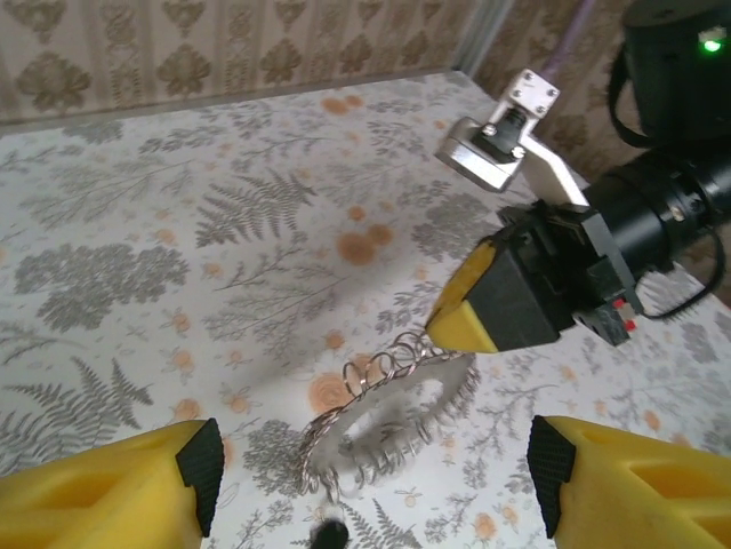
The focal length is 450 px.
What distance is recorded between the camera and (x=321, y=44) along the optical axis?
0.651 meters

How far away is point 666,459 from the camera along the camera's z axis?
0.233 ft

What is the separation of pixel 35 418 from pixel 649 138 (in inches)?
16.58

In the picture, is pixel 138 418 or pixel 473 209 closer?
pixel 138 418

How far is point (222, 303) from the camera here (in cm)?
40.3

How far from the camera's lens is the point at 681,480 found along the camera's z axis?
7.0 centimetres

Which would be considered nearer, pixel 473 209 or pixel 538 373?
pixel 538 373

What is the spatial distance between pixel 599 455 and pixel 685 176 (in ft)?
0.692

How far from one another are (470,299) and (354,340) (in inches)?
8.18

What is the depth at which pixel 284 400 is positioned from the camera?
0.368m

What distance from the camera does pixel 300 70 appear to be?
2.179 feet

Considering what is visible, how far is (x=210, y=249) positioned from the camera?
43.4cm

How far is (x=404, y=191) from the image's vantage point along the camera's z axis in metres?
0.581

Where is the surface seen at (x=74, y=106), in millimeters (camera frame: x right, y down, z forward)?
(-333, -190, 498)

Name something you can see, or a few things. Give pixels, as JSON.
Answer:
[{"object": "keyring", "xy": [383, 403]}]

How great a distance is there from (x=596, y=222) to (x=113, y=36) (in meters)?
0.516

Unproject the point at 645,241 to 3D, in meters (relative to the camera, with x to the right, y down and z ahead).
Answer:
(0.142, -0.017, 0.226)
